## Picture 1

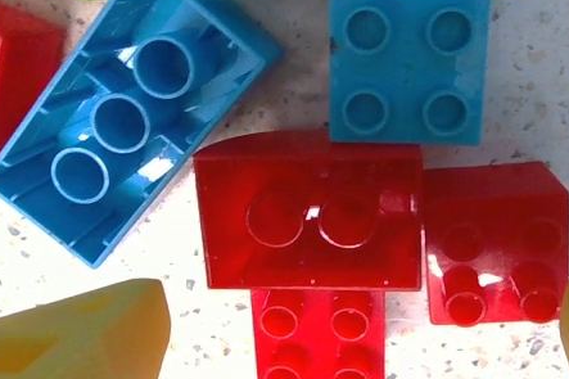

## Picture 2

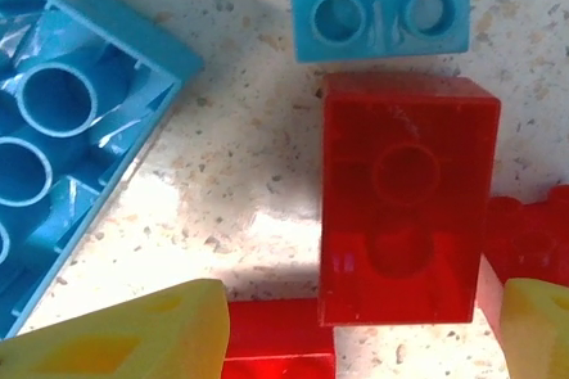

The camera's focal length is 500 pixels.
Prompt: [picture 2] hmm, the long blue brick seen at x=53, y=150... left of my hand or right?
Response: left

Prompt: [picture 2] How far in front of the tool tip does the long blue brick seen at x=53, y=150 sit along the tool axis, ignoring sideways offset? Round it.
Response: 1 centimeter

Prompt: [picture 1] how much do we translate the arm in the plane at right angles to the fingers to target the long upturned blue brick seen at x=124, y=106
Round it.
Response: 5 centimeters to the left and 2 centimeters up

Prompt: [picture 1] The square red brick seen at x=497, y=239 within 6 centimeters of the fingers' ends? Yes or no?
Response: yes

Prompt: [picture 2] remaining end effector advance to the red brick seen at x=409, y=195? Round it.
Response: 1 centimeter

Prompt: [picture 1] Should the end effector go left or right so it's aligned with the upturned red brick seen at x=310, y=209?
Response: left

